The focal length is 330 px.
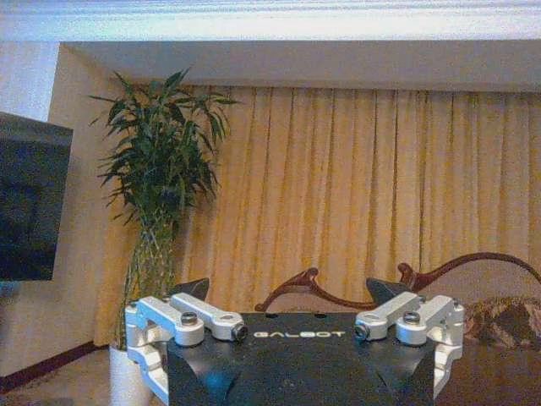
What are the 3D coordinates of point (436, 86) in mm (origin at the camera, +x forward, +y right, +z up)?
(2542, 1266, 922)

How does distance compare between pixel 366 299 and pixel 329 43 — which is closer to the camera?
pixel 329 43

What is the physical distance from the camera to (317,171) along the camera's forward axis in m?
2.713

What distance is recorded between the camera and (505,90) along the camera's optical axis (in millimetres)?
2525

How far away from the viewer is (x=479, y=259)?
1.998m

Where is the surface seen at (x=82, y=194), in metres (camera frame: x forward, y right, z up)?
(2.575, -1.472, 0.099)

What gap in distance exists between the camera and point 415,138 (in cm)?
260.7

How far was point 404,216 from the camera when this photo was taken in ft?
8.351

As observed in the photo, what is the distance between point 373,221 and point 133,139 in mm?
1817

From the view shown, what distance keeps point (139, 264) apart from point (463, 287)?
78.01 inches

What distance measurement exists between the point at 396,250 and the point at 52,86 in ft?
8.888

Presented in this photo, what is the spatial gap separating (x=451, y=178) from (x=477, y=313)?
1.230 metres

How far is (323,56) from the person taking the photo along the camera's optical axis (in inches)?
86.59

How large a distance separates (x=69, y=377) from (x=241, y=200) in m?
1.754

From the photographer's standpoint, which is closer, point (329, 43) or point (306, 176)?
point (329, 43)

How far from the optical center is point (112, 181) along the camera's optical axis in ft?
9.200

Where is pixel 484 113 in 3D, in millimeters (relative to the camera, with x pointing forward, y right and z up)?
(2620, 1689, 738)

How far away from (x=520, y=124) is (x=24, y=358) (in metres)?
3.932

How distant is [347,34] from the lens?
1980 mm

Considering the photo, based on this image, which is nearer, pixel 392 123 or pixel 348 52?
pixel 348 52

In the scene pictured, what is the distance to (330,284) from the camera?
2598mm
